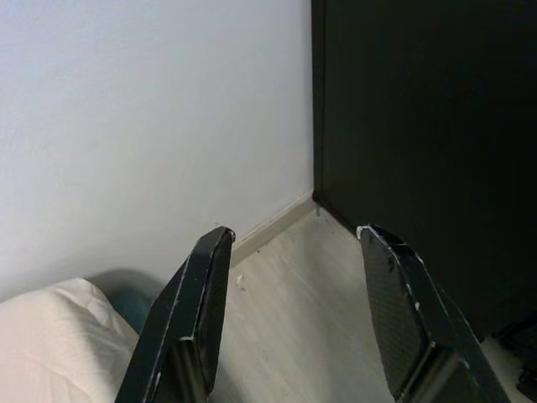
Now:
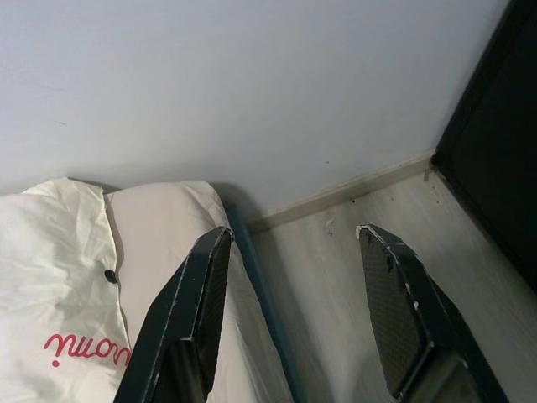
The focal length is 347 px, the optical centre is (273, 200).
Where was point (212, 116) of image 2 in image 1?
[71, 213]
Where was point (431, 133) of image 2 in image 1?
[306, 174]
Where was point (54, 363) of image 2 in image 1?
out of view
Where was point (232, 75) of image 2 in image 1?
[77, 172]
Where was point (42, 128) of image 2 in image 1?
out of view
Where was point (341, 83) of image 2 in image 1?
[195, 154]
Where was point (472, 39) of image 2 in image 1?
[301, 94]
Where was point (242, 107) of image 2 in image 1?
[101, 197]
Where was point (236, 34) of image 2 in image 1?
[65, 136]
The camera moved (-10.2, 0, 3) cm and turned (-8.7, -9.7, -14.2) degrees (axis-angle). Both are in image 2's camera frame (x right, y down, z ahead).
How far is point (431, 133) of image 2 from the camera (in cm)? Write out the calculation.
Match in image 1: (306, 174)
Lens distortion: small
With the camera's turn undone = (306, 174) rotated by (8.7, 9.7, 14.2) degrees = (380, 136)
Parallax in x = 380 − 431 = -51 px
Pixels from centre = 380 − 273 = 107 px
Depth = (focal length × move right − pixels from centre × move ahead) ÷ parallax = (347 × (-10.2) − 107 × 3) ÷ (-51) = (-3539.4 − 321) ÷ (-51) = -3860.4 ÷ (-51) = 75.7 cm
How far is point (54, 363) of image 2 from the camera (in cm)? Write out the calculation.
Match in image 1: out of view, so can't triangulate
Depth by eye ≈ 34.2 cm
